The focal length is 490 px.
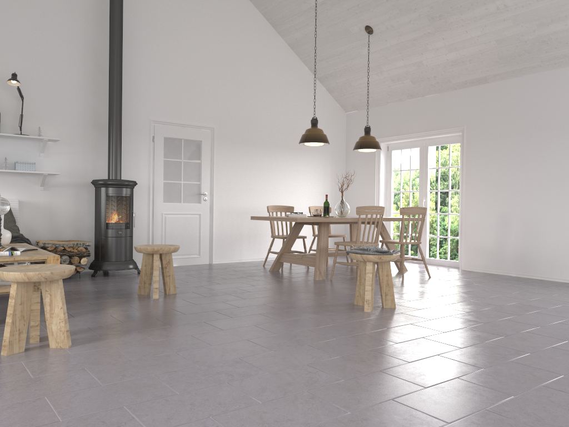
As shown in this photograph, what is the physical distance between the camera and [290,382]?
2433 mm

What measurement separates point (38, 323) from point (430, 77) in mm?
6240

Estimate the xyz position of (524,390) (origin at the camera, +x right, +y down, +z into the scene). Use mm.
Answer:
(1153, 849, 2364)

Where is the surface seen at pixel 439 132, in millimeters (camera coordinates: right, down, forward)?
(2360, -1233, 7515)

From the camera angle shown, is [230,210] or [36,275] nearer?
[36,275]

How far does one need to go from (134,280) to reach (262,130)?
11.2 ft

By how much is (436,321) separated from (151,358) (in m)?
2.19

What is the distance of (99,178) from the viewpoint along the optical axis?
6.48 metres

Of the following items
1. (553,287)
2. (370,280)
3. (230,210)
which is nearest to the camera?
(370,280)

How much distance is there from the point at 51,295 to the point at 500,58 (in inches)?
235

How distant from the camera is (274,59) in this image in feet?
26.7

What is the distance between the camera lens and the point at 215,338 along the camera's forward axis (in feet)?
10.6

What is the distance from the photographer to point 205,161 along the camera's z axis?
7407 millimetres

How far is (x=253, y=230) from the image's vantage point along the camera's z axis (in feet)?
26.0

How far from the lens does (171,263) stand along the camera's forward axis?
4842 mm

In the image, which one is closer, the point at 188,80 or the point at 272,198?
the point at 188,80

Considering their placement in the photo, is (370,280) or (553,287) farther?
(553,287)

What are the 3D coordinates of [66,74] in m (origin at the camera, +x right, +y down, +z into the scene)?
(-2.74, -1.76, 6.22)

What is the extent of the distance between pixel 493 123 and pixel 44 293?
6.03 meters

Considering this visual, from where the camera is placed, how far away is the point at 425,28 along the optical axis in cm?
659

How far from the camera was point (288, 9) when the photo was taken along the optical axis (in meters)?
7.56

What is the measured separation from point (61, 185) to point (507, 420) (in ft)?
18.8

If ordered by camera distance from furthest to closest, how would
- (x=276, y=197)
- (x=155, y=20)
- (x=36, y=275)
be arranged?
(x=276, y=197) → (x=155, y=20) → (x=36, y=275)
